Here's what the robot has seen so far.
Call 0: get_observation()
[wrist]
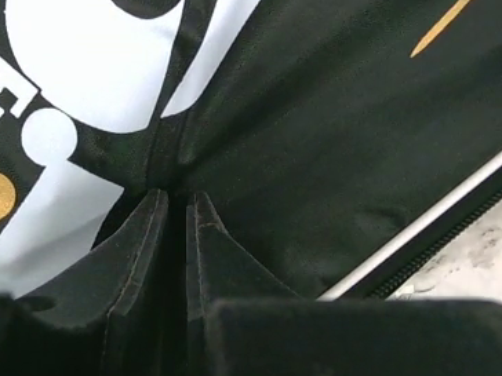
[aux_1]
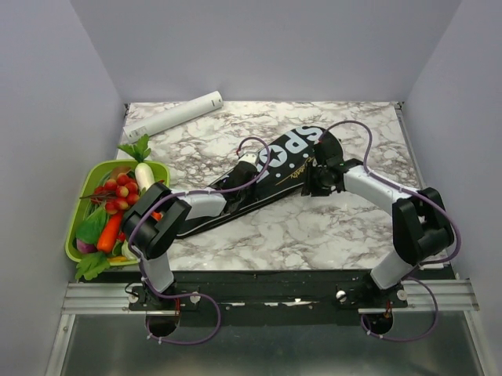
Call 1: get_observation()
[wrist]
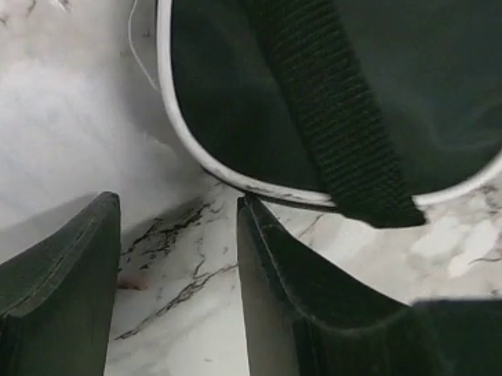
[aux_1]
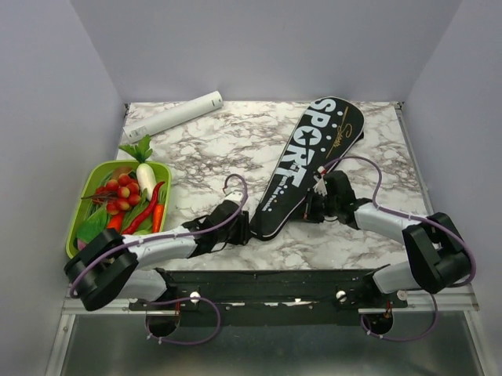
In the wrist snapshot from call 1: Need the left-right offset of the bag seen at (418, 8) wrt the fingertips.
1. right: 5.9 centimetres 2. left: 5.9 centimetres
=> 1
